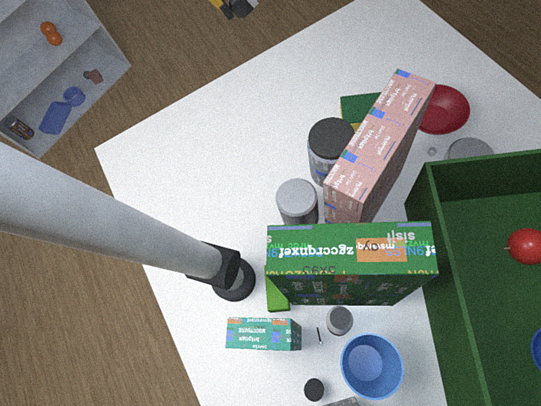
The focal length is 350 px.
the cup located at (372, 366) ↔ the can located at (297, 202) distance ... 30 cm
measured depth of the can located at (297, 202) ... 62 cm
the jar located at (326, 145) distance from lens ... 62 cm
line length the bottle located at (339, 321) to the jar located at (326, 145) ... 29 cm
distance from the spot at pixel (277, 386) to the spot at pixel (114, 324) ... 101 cm
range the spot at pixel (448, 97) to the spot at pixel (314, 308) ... 52 cm
